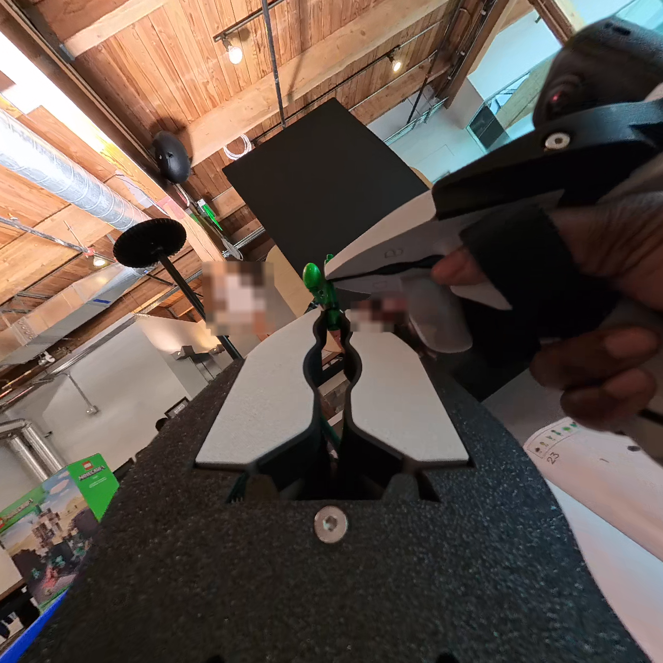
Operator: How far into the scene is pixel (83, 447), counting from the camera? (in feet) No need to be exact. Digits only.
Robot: 15
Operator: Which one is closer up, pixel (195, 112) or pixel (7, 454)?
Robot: pixel (195, 112)
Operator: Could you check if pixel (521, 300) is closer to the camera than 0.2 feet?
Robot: nope
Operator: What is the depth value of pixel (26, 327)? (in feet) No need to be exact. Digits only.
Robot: 10
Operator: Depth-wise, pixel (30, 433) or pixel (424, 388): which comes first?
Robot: pixel (424, 388)
